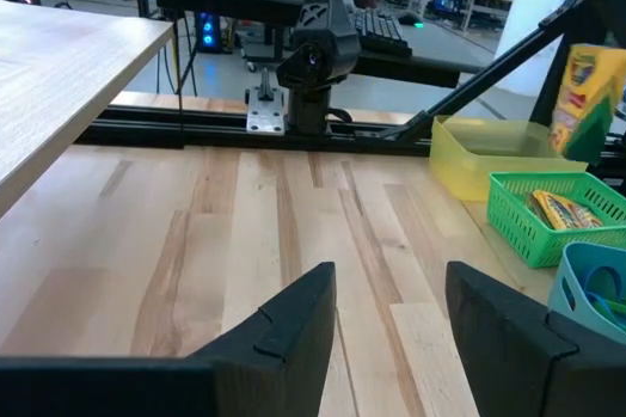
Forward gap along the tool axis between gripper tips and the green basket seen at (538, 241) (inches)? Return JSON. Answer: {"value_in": 9.6}
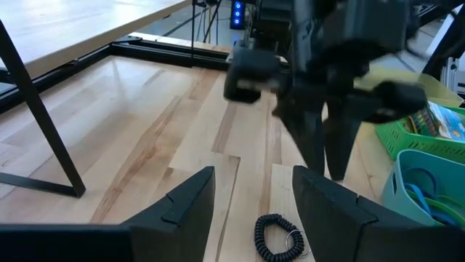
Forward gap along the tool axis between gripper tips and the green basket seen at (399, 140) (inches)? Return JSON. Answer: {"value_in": 8.4}
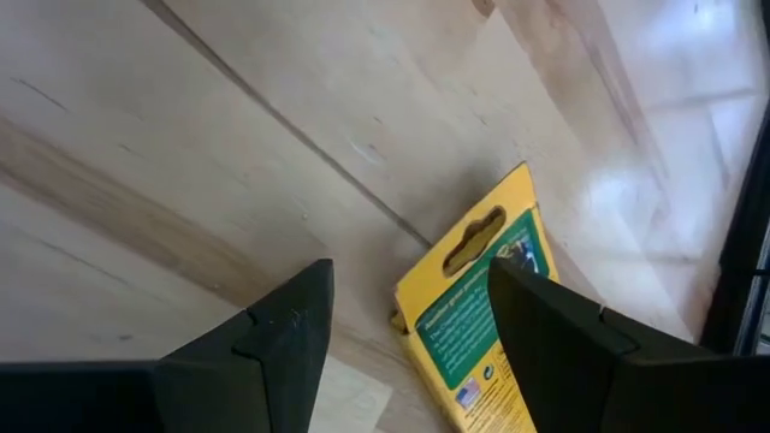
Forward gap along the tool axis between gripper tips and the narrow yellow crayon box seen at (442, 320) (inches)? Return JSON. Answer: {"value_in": 0.7}
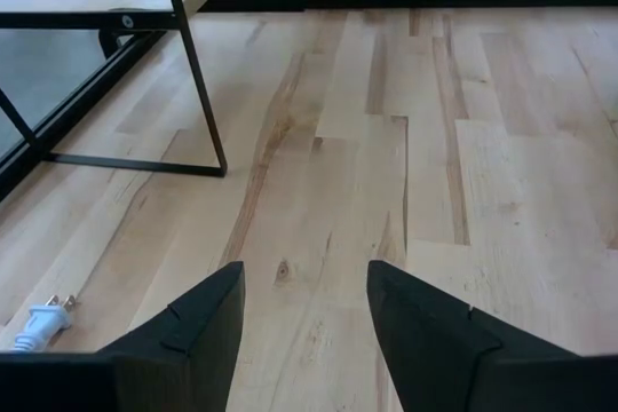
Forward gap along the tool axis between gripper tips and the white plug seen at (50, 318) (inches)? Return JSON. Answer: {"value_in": 3.9}
